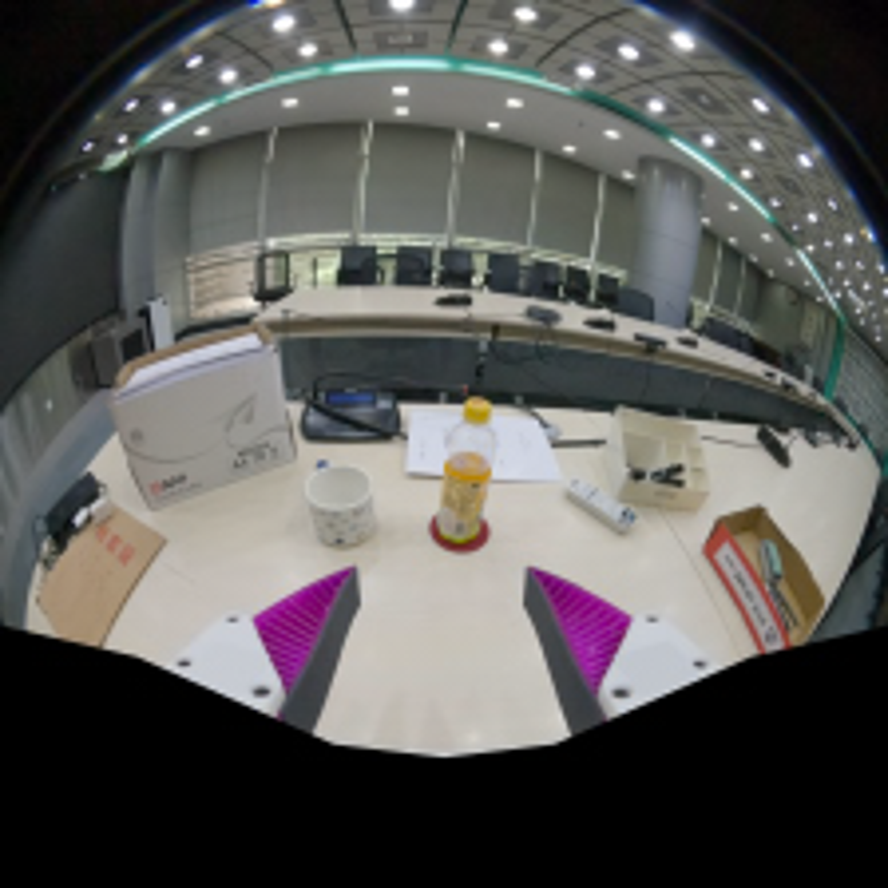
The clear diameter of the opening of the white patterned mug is 8.5 cm.
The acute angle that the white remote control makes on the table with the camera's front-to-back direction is 44 deg.
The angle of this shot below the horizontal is 34 deg.
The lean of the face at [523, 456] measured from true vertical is 88 deg.
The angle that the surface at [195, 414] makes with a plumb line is 0 deg.
